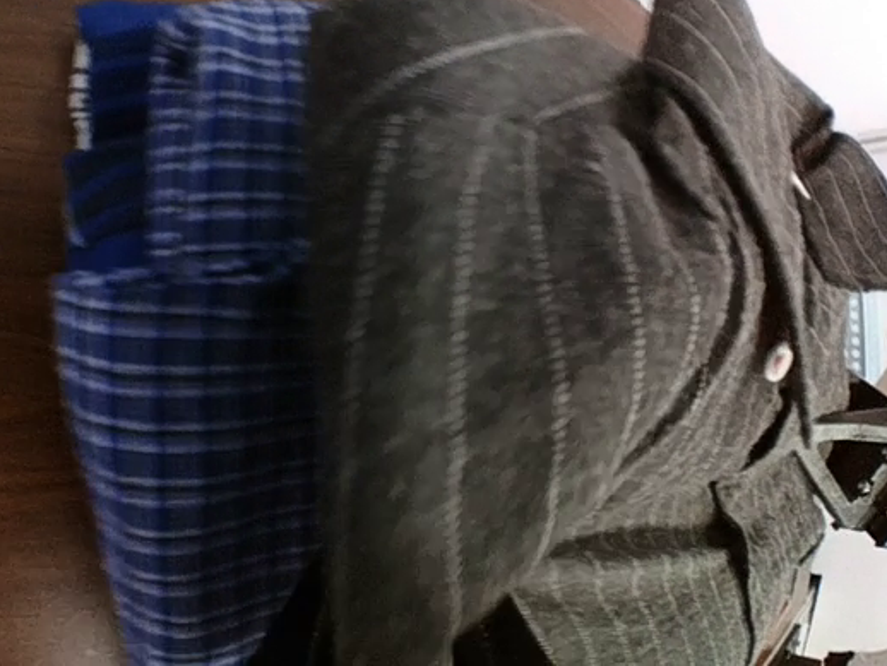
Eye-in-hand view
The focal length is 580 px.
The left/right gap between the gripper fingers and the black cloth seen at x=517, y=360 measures 15 millimetres right.
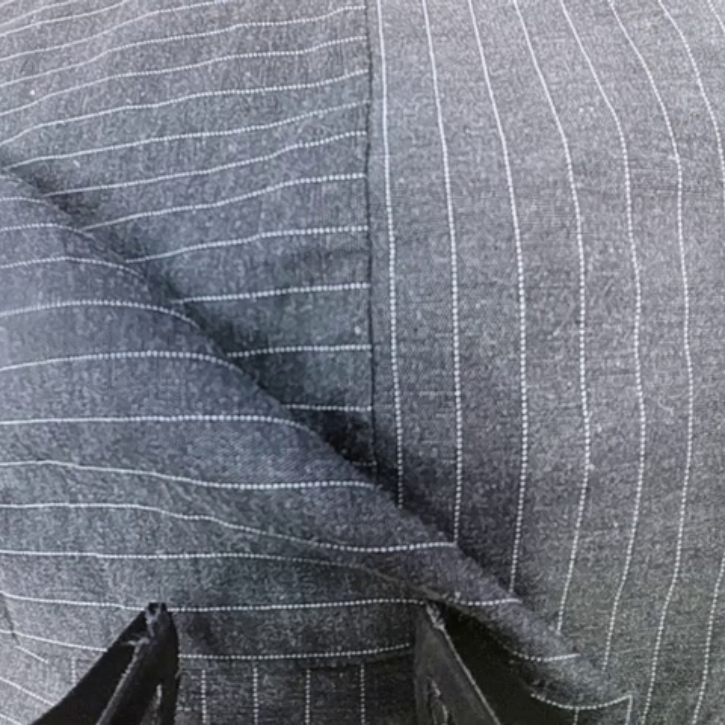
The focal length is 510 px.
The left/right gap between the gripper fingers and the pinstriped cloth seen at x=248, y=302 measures 10 millimetres left.
